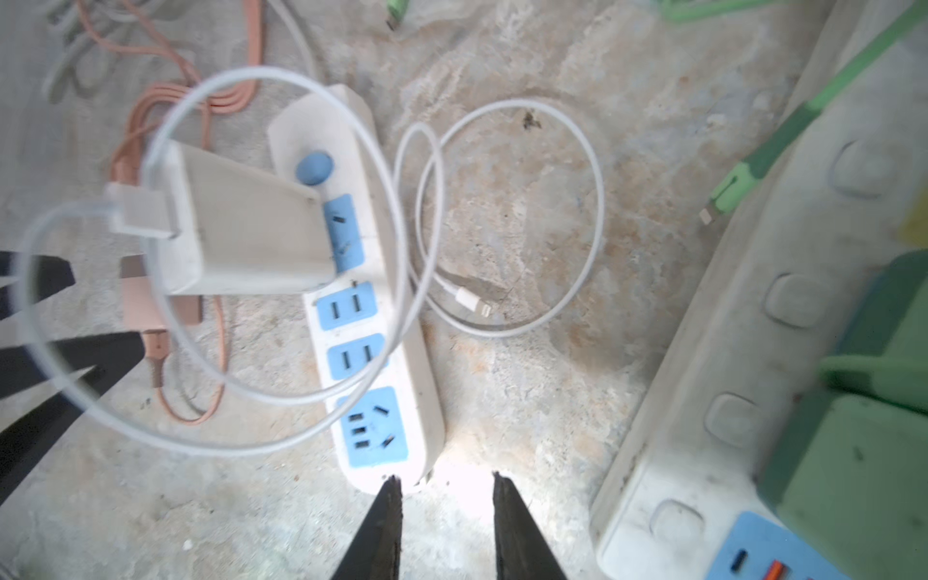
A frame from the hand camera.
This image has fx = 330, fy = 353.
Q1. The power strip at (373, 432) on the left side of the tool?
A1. yes

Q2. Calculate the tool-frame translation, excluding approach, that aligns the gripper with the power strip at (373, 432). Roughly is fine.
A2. The gripper should go 3 cm left and 3 cm down.

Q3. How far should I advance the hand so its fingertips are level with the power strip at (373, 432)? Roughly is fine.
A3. Close to 6 cm.

